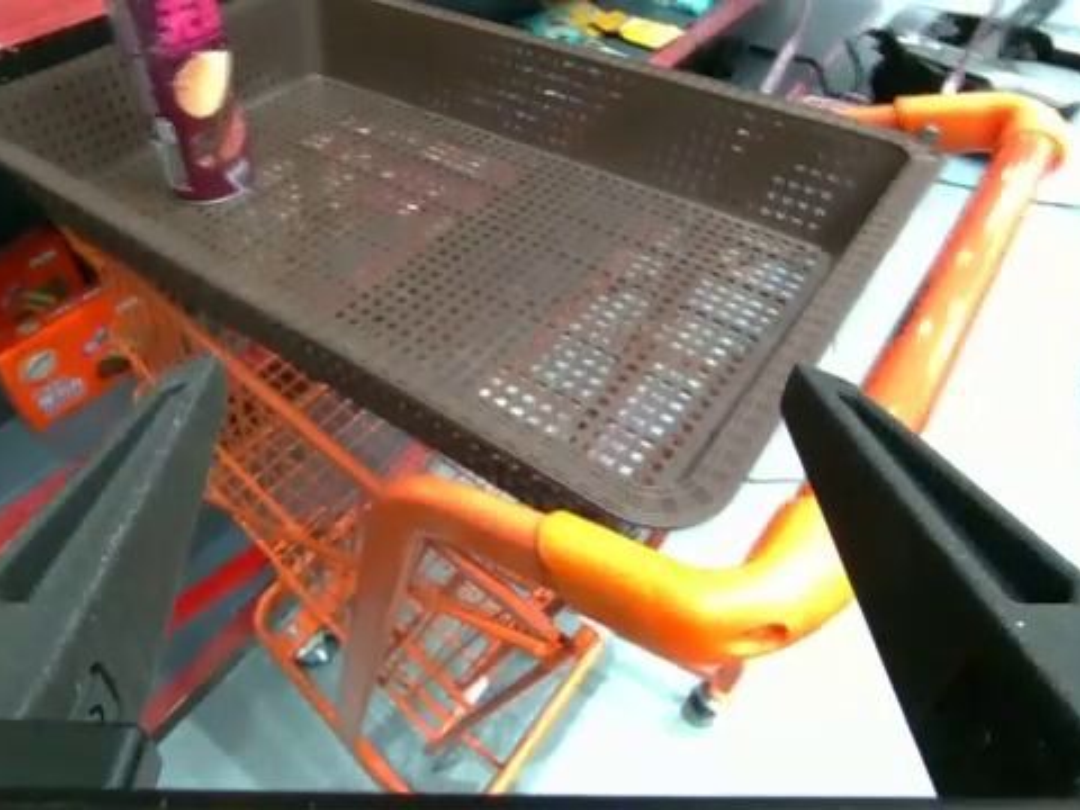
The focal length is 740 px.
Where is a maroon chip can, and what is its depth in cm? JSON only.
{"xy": [174, 43], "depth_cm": 43.1}
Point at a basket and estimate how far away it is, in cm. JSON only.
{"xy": [547, 246], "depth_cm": 48.7}
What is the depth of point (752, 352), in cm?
41.6
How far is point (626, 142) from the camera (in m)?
0.52
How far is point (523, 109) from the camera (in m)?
0.56
